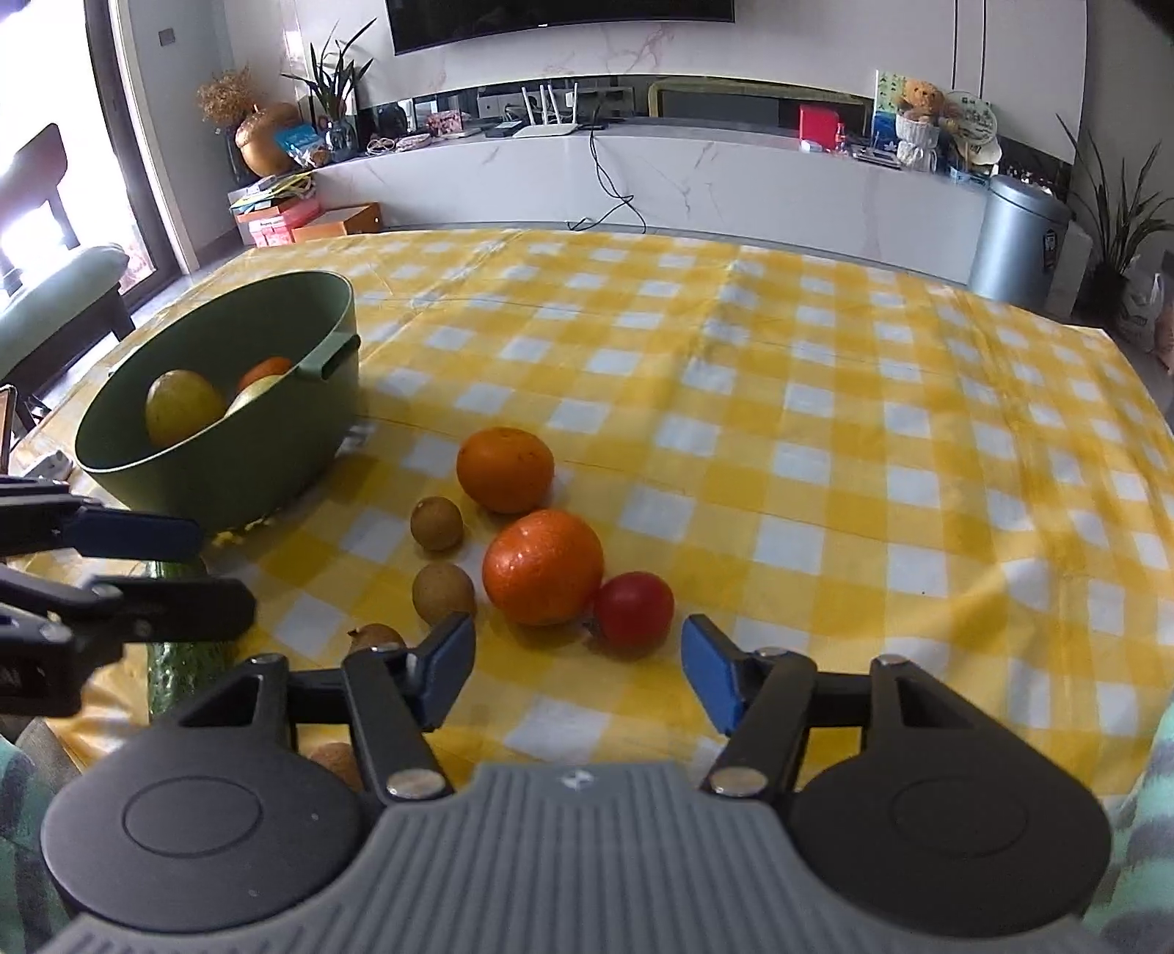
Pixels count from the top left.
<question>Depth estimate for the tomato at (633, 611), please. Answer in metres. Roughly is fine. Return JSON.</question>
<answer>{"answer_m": 0.20}</answer>
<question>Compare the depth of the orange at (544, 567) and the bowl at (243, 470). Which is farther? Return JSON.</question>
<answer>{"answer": "bowl"}</answer>
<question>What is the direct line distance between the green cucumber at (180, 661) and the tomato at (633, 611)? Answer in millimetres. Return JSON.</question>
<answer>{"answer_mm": 184}</answer>
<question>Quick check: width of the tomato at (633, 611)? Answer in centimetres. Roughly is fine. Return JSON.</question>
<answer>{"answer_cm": 3}</answer>
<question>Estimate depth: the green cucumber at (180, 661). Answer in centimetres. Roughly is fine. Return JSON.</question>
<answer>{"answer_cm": 17}</answer>
